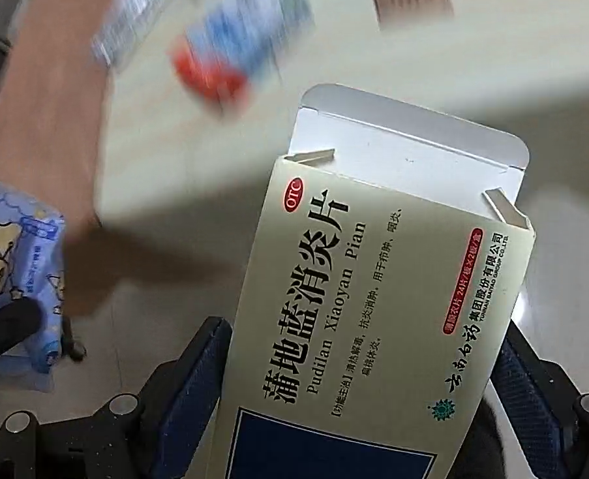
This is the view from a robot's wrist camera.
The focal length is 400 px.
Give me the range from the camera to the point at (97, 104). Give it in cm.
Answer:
~29.1 cm
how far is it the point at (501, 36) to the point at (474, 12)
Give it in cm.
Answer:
~2.3 cm
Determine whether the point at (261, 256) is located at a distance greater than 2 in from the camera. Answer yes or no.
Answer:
Yes
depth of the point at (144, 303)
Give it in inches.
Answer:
~44.1 in
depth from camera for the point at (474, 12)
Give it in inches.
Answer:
~7.4 in
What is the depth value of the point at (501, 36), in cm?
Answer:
~17.9 cm
